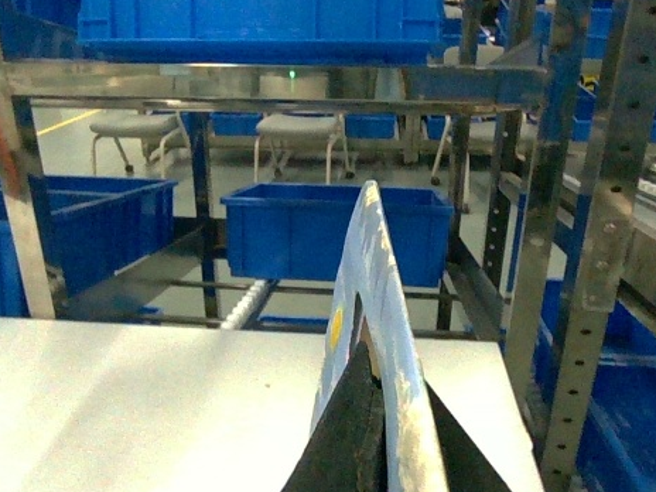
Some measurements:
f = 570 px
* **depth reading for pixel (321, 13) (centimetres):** 59.0
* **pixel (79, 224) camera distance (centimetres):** 100.0
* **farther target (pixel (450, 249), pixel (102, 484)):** pixel (450, 249)
